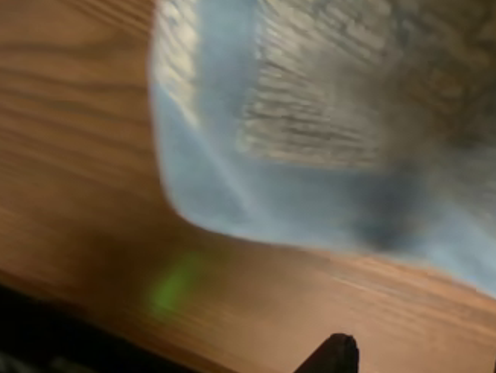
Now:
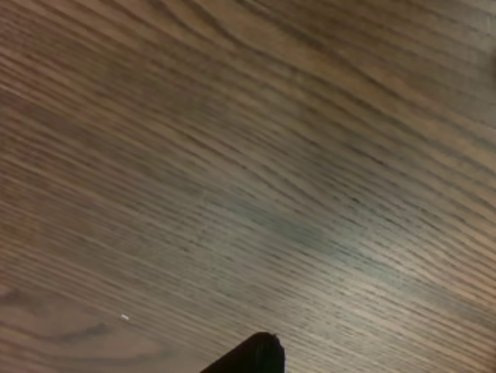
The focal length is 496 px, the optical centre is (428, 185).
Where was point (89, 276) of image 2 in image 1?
out of view
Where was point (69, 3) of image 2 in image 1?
out of view
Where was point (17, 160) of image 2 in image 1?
out of view
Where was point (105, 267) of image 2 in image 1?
out of view
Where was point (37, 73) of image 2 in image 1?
out of view
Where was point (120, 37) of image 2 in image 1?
out of view
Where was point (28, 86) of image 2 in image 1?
out of view
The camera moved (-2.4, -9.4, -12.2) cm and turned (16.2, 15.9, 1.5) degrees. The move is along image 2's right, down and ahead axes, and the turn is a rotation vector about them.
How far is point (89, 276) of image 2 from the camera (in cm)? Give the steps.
Match in image 1: out of view, so can't triangulate
Estimated depth ≈ 21.4 cm
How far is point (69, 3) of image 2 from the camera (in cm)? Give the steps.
Match in image 1: out of view, so can't triangulate
Estimated depth ≈ 16.9 cm
